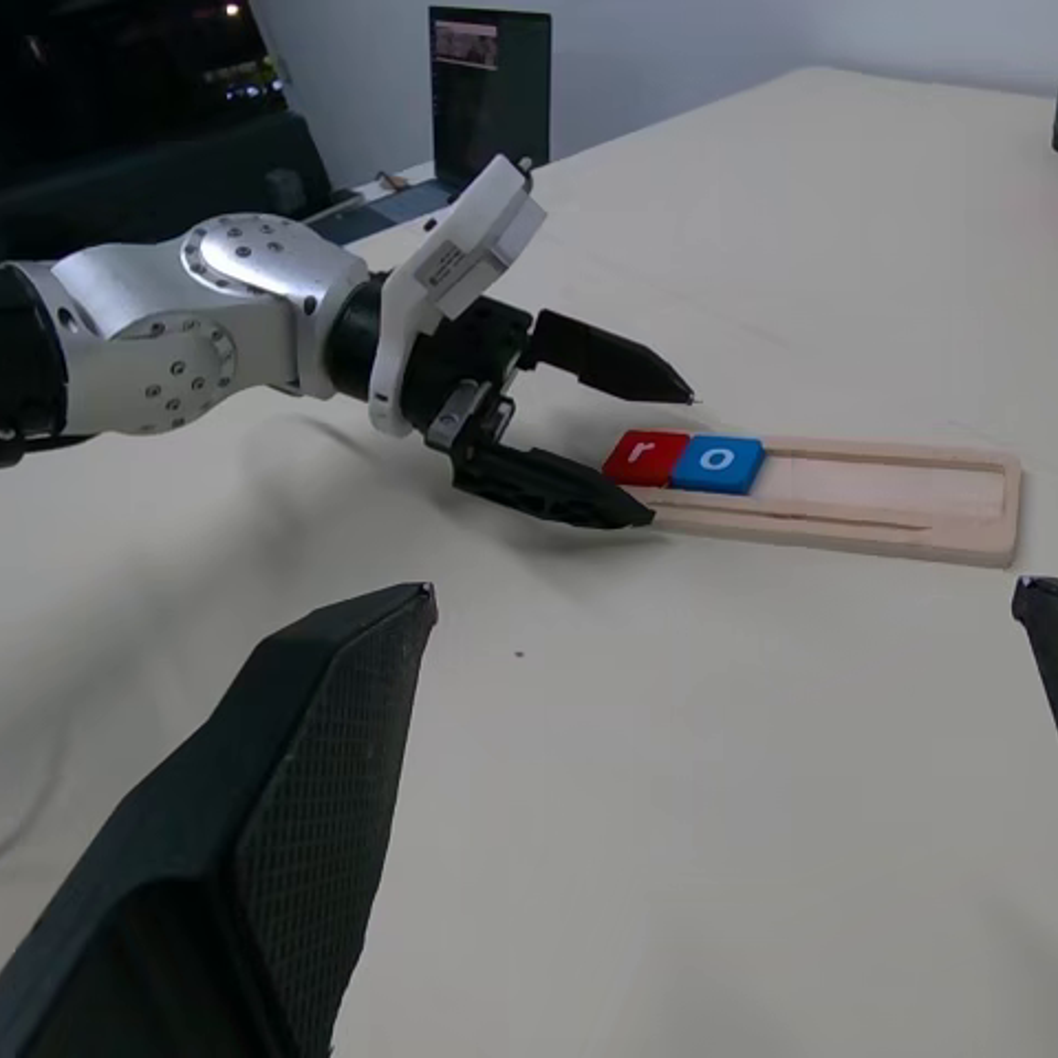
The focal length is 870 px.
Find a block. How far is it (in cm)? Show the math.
Position in the image: (717, 463)
Endpoints: (679, 460), (758, 468)
Span in pixels = √((758 − 679)² + (468 − 460)²) = 79 px
True span ≈ 3.3 cm
Distance = focal length × true span / span in pixels = 870 × 3.3 / 79 = 36.3 cm
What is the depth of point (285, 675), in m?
0.072
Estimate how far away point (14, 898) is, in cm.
27.3
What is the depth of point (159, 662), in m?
0.341
